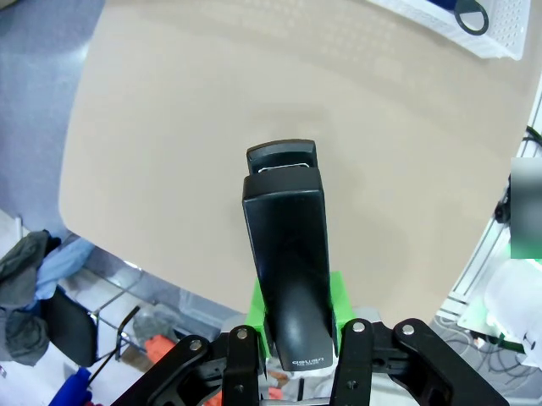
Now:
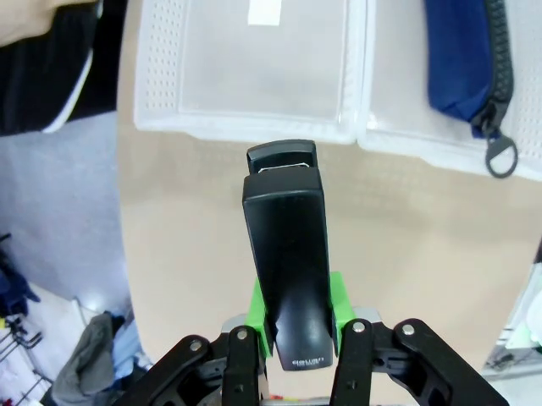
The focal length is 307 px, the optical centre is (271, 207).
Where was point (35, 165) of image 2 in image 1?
[20, 71]
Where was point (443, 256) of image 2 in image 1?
[407, 136]
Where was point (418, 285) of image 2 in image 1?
[376, 163]
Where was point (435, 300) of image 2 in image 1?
[393, 191]
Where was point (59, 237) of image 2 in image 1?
[21, 147]
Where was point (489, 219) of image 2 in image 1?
[459, 112]
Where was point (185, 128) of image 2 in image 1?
out of view
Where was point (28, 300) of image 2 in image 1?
out of view
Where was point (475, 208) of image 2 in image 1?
[446, 94]
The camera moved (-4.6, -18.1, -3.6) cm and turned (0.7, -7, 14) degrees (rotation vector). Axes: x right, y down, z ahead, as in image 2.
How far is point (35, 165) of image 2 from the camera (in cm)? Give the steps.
In image 1: (20, 71)
Lens distortion: too large to triangulate
Depth by eye ≈ 153.5 cm
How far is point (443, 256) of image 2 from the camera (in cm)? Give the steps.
In image 1: (407, 136)
Lens distortion: too large to triangulate
Depth by eye ≈ 34.4 cm
